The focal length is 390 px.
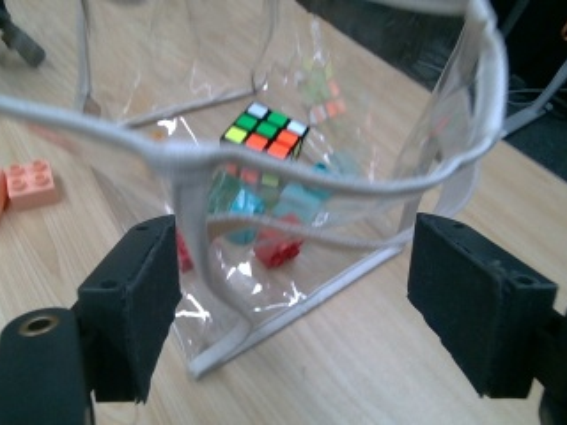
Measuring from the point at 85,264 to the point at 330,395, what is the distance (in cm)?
19.4

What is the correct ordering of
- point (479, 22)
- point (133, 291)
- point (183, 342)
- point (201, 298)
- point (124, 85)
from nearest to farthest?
point (133, 291) → point (479, 22) → point (183, 342) → point (201, 298) → point (124, 85)

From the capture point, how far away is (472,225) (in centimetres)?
37.9

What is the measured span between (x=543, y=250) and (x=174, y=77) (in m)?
0.42

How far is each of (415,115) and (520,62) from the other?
1893 millimetres

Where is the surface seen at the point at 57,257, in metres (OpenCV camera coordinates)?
(-0.165, 0.033, 0.273)

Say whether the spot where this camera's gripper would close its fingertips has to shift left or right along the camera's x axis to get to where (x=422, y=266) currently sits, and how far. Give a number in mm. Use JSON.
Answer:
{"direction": "right", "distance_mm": 31}

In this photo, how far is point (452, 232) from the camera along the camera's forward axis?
0.09 meters

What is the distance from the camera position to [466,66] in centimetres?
17.8

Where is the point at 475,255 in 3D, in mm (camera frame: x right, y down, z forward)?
(37, 8, 76)

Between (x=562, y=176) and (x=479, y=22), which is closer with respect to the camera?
(x=479, y=22)

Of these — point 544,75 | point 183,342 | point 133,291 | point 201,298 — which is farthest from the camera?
point 544,75

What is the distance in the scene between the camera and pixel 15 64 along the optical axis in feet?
1.31

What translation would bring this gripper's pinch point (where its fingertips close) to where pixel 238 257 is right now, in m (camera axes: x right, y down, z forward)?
(-0.038, 0.029, 0.191)

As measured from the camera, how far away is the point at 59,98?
38.1 centimetres

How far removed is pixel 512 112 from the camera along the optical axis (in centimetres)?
185.1

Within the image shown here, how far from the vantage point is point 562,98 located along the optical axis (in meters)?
1.90

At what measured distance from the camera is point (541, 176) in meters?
0.45

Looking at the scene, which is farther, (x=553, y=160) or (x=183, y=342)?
(x=553, y=160)

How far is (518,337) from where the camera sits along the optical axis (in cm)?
6.9

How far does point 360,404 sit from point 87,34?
314 millimetres

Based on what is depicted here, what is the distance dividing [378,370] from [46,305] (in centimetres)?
23.1

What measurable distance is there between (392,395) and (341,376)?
36 mm

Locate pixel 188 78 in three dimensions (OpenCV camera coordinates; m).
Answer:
(-0.109, -0.154, 0.437)

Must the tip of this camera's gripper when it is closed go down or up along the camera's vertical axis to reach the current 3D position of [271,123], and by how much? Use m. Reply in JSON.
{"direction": "up", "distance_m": 0.081}

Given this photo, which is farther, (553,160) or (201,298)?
(553,160)

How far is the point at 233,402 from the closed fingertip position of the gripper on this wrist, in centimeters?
17.2
